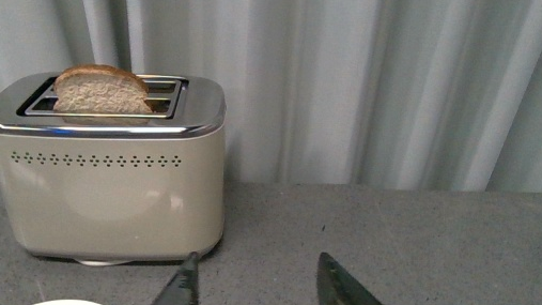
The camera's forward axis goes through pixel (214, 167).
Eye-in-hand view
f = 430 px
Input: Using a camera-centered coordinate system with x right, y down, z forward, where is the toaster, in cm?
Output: (-10.5, 1.1, 42.7)
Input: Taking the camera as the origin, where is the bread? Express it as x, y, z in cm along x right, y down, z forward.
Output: (-11.1, -7.5, 41.7)
